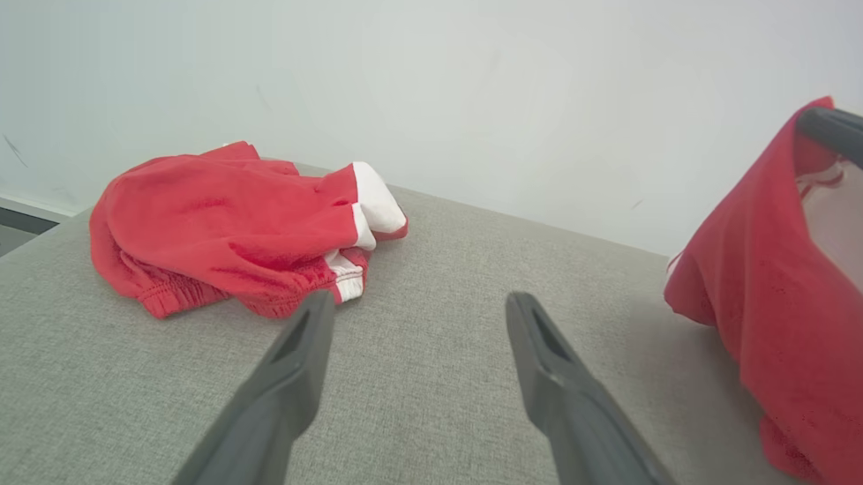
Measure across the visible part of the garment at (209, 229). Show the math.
Actual span: about 21.5 cm
Endpoints: (90, 230), (407, 228)
Span in pixels = sqrt((407 - 90)^2 + (230 - 228)^2) = 317 px
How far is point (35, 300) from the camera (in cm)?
25.0
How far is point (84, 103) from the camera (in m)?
0.657
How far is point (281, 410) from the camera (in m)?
0.080
